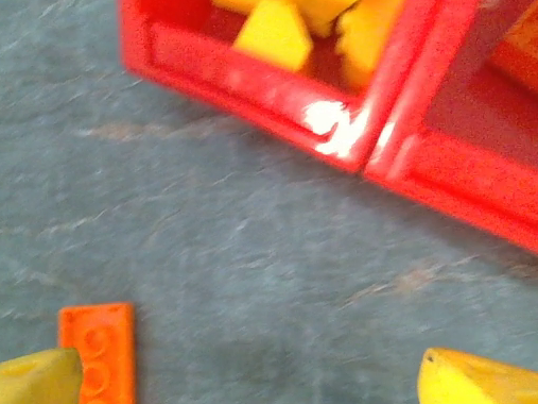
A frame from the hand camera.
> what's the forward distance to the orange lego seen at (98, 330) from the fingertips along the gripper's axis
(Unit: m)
about 0.077 m
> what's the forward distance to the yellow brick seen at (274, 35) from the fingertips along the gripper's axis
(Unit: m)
about 0.126 m
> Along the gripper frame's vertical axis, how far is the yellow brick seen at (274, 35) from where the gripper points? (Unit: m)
0.063 m up
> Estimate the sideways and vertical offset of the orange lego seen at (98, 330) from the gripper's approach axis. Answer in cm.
6.9 cm left, 5.8 cm down
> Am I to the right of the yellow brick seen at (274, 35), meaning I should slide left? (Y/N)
N
